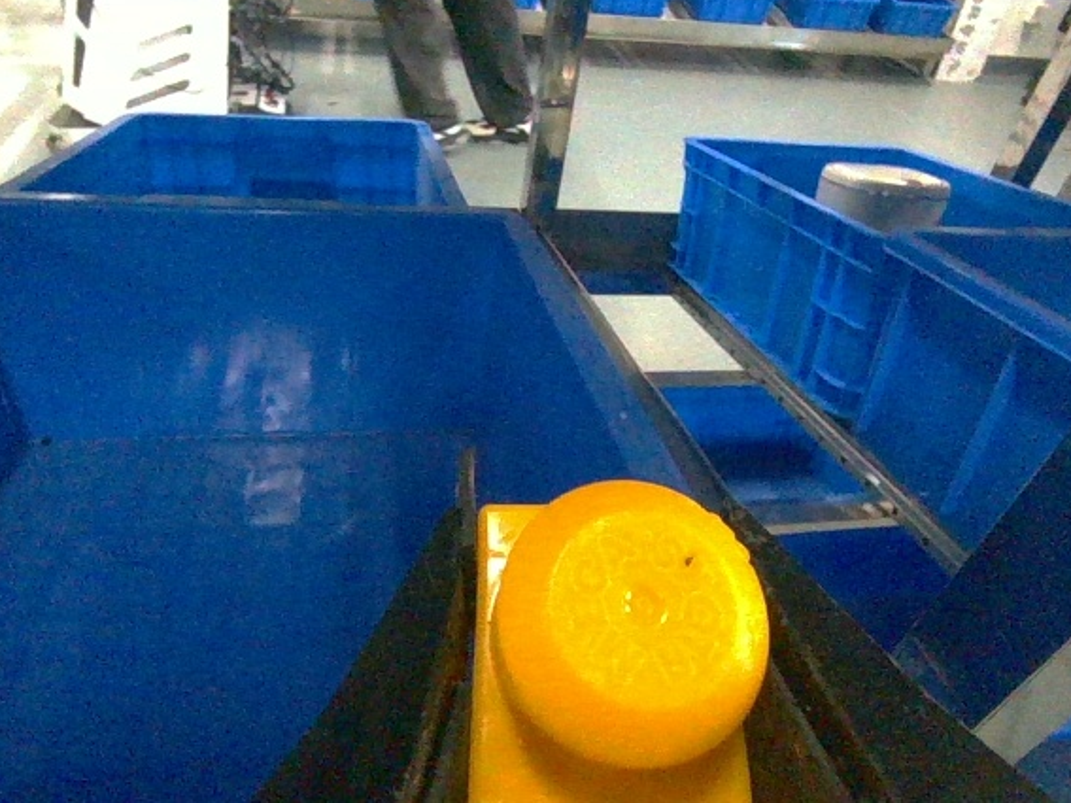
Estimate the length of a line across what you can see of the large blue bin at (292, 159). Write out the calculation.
True size ≈ 33.3 cm
Opposite edges: (64, 151), (445, 165)
Size in pixels = sqrt((445 - 64)^2 + (165 - 151)^2) = 381 px
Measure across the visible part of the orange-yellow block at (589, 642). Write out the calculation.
True size ≈ 2.9 cm
Opposite edges: (476, 642), (767, 642)
Size in pixels = 767 - 476 = 291 px
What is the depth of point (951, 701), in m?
0.268
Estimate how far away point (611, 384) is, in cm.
32.0
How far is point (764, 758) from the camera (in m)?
0.076
